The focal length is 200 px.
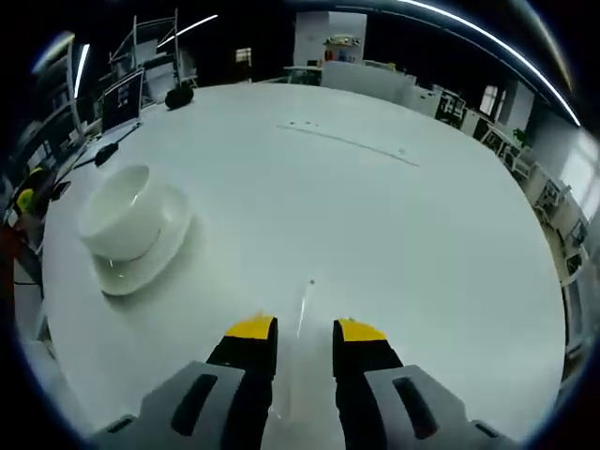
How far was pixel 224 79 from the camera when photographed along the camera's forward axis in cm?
381.1

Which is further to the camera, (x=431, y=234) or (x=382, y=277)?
(x=431, y=234)

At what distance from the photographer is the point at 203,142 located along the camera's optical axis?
324mm

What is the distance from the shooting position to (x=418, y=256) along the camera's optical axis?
0.564 ft

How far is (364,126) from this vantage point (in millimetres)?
402

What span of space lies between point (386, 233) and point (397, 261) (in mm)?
33

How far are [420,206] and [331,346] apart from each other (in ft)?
0.649

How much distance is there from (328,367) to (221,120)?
518 mm

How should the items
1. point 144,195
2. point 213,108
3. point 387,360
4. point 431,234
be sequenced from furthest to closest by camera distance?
point 213,108 → point 431,234 → point 144,195 → point 387,360

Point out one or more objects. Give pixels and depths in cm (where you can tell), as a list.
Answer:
- thin pale spoon [303, 309]: 13.7 cm
- cup [120, 212]

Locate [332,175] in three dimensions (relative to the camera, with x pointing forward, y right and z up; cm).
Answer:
(25.1, 3.6, 6.6)

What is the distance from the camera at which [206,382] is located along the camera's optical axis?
1.86 inches

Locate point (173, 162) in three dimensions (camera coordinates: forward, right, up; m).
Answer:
(0.275, -0.225, 0.110)

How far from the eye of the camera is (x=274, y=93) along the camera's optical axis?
2.091 ft

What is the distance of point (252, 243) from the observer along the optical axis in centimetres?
17.5

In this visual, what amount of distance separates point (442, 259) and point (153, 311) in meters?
0.280

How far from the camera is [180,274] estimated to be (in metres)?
0.148

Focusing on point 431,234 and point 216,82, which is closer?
point 431,234
